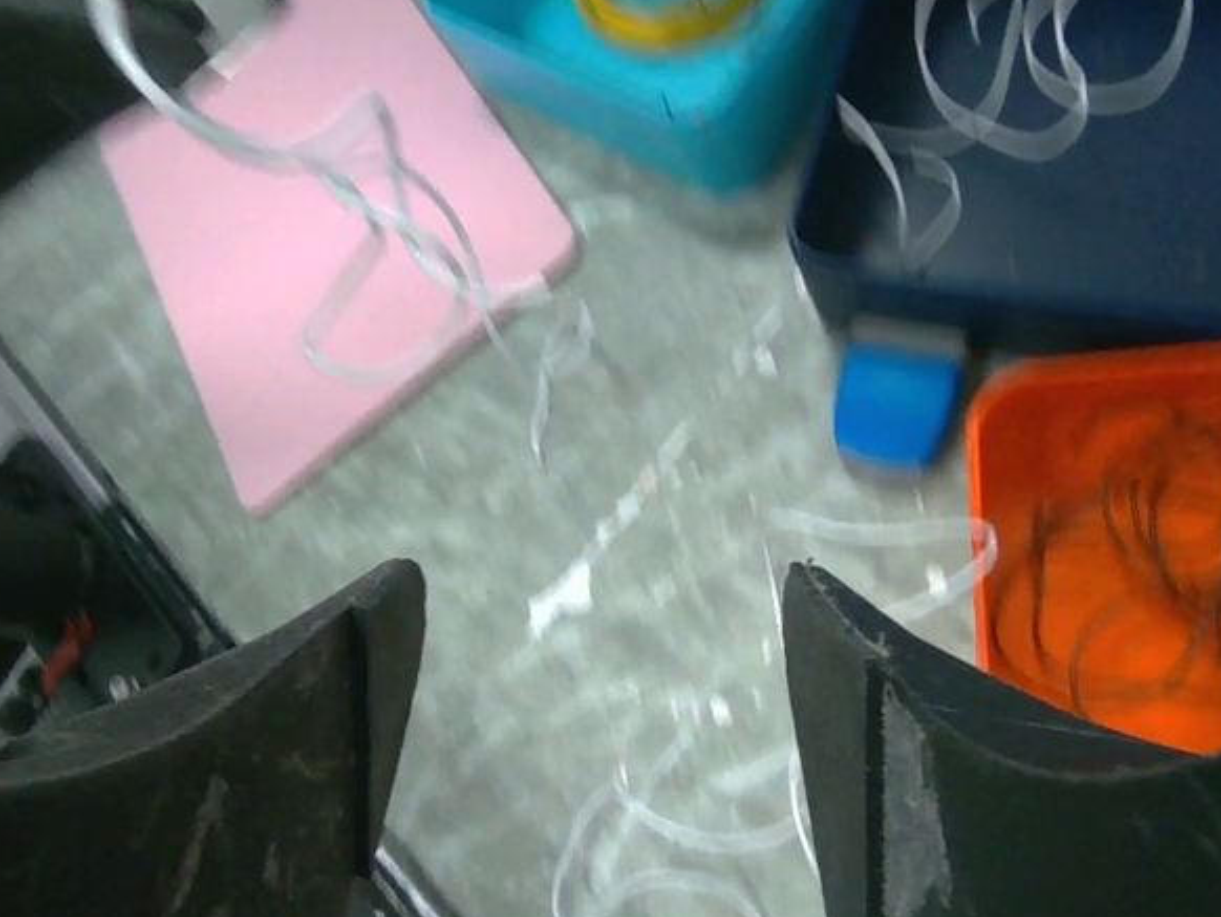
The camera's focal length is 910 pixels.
Input: If a horizontal line sweeps up the photo from its bottom edge, which would it touch first, the blue eraser or the yellow coil?
Output: the blue eraser
Input: In an upside-down mirrored copy of this picture, flipped only top to bottom, which half holds the part of the navy tray near (1217, 219): left or right?
Output: right
Input: Viewing this photo on a small screen that starts at the top and scrolls down, which of the yellow coil or the blue eraser comes into view last?
Output: the blue eraser
Input: Which side edge of the frame is the blue eraser closest to: left or right?
Output: right
Input: If the arm on the image's left takes whichever of the two is further left, which does it take, the yellow coil or the blue eraser?
Output: the yellow coil
Input: If the image were flipped top to bottom before planning, on which side, left or right, would the navy tray near (1217, 219) appear?
Output: right
